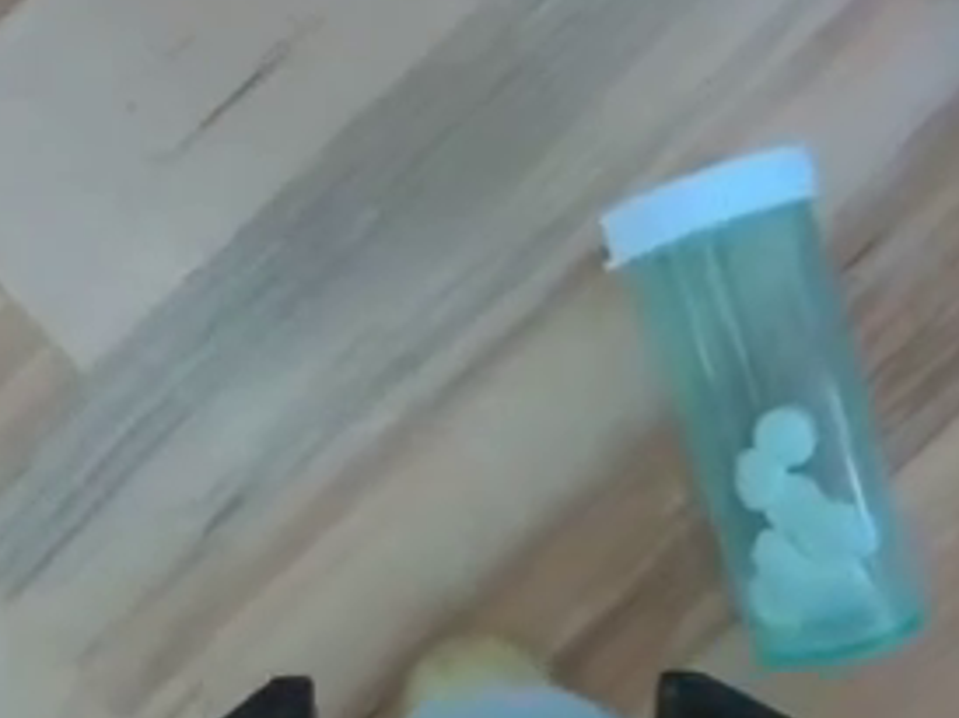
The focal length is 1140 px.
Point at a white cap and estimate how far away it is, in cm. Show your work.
Location: (757, 183)
Edge pixels: (608, 235), (813, 164)
Size in pixels = sqrt((813 - 608)^2 + (235 - 164)^2) = 217 px
Real size: about 2.5 cm
Depth = focal length * real size / size in pixels = 1140 * 2.5 / 217 = 13.1 cm
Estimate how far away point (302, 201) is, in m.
0.157
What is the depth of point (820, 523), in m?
0.147
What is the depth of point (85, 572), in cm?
15.9
